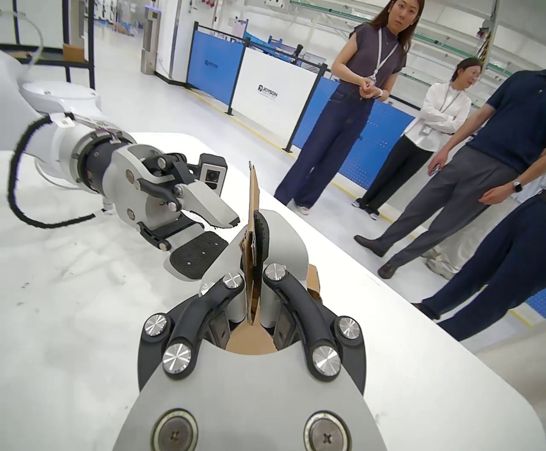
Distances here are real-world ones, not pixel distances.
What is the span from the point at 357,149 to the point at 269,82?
1.67 meters

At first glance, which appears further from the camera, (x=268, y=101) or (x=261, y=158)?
(x=268, y=101)

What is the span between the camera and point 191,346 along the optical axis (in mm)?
61

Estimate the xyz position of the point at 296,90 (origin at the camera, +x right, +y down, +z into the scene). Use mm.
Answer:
(602, -1899, 2787)

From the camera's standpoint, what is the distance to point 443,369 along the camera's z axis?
27.2 cm

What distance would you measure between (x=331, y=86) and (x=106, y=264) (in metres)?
3.14

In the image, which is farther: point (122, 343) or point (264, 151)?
point (264, 151)

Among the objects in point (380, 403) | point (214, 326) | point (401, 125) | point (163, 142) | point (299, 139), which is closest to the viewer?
point (214, 326)

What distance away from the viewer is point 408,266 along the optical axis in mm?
1747

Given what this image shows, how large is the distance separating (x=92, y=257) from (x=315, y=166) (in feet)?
4.98

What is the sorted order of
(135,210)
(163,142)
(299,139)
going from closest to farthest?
1. (135,210)
2. (163,142)
3. (299,139)

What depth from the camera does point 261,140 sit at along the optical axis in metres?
2.92

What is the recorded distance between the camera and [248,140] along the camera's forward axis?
9.093 feet

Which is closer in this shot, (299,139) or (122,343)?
(122,343)

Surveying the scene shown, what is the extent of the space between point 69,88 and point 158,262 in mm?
230

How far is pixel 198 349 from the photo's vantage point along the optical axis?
0.06m

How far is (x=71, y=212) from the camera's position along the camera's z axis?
0.934 feet

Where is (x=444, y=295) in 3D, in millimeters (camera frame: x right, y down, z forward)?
(1185, 432, 1161)

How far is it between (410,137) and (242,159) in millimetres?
1603

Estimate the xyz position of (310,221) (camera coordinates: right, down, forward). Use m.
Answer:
(0.482, -0.018, 1.772)

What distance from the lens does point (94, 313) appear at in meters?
0.21

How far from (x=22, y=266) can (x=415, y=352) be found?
0.52 m

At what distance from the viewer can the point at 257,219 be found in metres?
0.12
